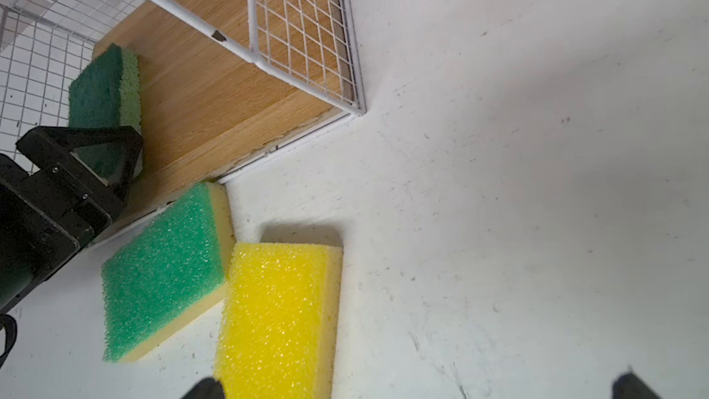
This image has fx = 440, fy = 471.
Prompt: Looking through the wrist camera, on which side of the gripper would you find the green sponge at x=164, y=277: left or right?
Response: left

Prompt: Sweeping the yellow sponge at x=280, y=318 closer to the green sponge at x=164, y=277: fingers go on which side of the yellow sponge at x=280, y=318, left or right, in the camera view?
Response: right

